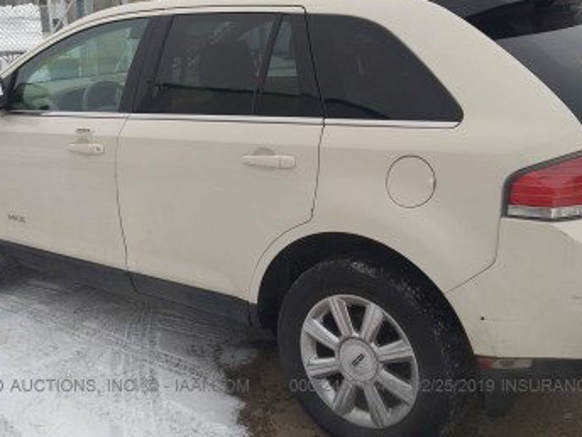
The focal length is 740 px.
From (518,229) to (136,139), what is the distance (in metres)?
1.78

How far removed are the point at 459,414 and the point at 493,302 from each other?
20.6 inches

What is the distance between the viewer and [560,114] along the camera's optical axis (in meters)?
2.48

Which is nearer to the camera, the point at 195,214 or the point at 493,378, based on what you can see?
the point at 493,378

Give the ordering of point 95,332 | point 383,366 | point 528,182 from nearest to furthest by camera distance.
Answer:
point 528,182
point 383,366
point 95,332

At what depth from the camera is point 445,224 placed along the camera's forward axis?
2.56 m

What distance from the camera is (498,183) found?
96.3 inches

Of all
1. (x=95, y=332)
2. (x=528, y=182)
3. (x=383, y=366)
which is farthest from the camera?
(x=95, y=332)

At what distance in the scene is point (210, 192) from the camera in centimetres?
316

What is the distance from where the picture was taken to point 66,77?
401 centimetres

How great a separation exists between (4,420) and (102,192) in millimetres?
1113

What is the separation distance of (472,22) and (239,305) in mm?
1519

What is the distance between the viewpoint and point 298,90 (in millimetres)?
2968

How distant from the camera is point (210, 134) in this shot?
3.14 metres

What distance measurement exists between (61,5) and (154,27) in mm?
14476

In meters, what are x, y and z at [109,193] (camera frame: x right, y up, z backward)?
(-0.88, 0.12, -3.56)

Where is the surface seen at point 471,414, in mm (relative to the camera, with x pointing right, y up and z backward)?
(797, -862, -3356)

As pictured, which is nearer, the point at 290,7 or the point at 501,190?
the point at 501,190

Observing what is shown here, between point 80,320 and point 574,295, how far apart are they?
2.84 meters

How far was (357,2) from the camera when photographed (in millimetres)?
2902

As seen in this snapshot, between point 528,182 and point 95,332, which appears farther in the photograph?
point 95,332

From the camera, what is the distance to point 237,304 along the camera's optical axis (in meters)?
3.26

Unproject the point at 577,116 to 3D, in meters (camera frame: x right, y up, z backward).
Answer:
(0.97, 0.35, -2.51)
